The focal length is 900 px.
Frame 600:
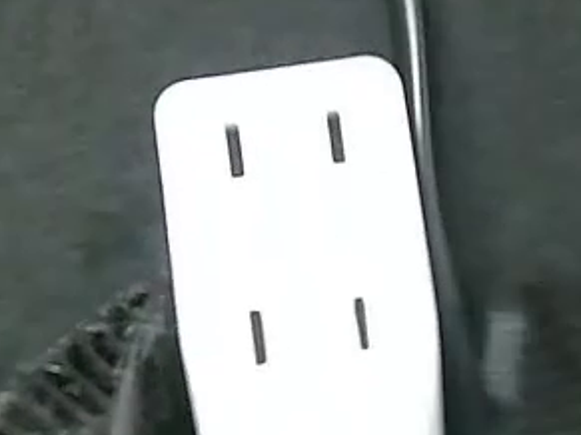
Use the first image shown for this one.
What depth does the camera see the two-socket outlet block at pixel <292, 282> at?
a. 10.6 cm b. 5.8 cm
a
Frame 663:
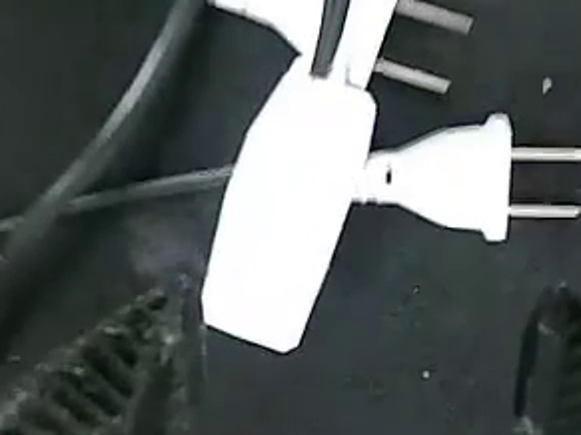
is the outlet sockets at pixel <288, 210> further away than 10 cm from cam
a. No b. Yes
b
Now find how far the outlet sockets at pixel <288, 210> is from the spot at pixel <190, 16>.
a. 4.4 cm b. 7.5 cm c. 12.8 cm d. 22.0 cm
a
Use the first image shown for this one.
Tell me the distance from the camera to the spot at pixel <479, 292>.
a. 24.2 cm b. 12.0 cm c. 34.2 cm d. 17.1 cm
b
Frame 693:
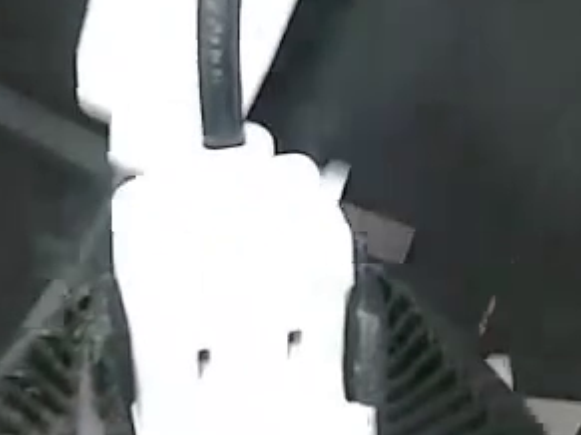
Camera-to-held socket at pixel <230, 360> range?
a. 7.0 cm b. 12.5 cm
b
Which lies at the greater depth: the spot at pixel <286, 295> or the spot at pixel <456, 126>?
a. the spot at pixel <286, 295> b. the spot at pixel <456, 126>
b
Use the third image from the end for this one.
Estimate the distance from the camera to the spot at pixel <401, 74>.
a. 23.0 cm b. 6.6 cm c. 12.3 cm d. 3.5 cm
c
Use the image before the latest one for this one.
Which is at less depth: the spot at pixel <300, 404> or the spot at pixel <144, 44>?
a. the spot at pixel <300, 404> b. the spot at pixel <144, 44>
b
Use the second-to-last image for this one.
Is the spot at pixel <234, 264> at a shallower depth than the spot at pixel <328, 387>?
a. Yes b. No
a
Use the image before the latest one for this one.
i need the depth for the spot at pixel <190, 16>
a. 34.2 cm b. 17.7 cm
b
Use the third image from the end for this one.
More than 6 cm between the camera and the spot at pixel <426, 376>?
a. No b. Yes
b
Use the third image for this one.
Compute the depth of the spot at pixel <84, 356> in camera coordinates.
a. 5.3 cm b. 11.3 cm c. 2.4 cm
b
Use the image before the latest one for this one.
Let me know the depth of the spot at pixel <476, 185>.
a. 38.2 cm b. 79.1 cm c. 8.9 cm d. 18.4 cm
d
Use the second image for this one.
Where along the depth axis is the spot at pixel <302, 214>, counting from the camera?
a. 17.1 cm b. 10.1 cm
a
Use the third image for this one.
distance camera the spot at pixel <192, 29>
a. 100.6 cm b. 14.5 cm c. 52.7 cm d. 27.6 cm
b
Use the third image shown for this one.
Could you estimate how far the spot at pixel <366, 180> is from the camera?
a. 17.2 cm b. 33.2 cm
a
